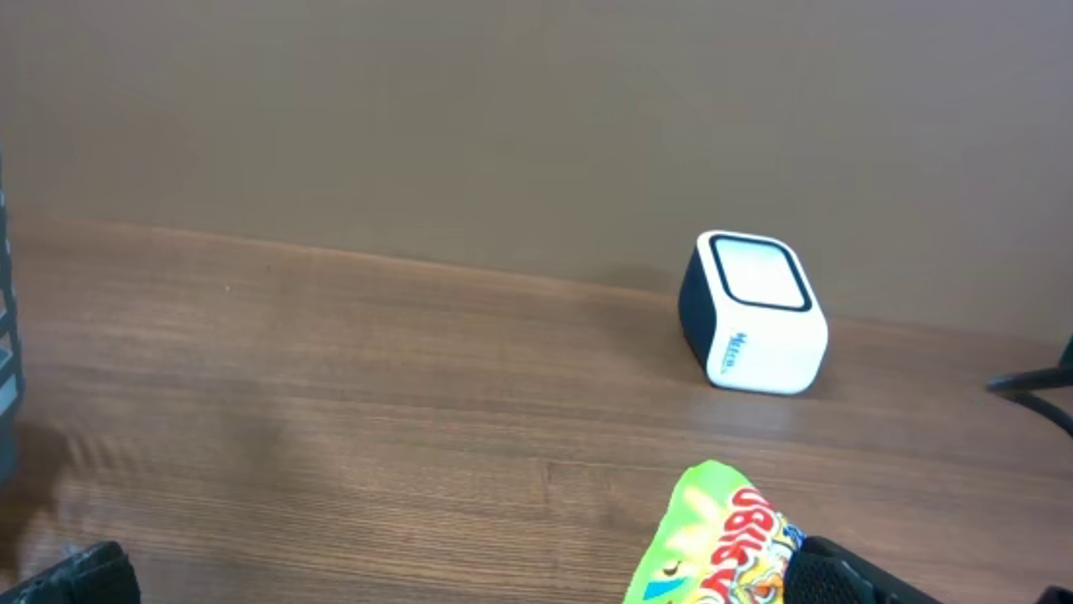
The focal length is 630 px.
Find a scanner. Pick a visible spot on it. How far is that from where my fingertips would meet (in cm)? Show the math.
Where the fingertips would meet: pixel (460, 576), depth ≈ 9.5 cm
Scanner: pixel (756, 310), depth ≈ 47.4 cm
Forward = object depth - fingertip depth = 47.4 - 9.5 = 37.9 cm
Right of the fingertips ≈ 21.9 cm
Down from the fingertips ≈ -6.5 cm
Total distance = √(forward² + right² + down²) = √(37.9² + 21.9² + (-6.5)²) = 44.3 cm
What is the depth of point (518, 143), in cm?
56.8
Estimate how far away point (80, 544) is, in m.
0.295
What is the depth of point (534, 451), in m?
0.399
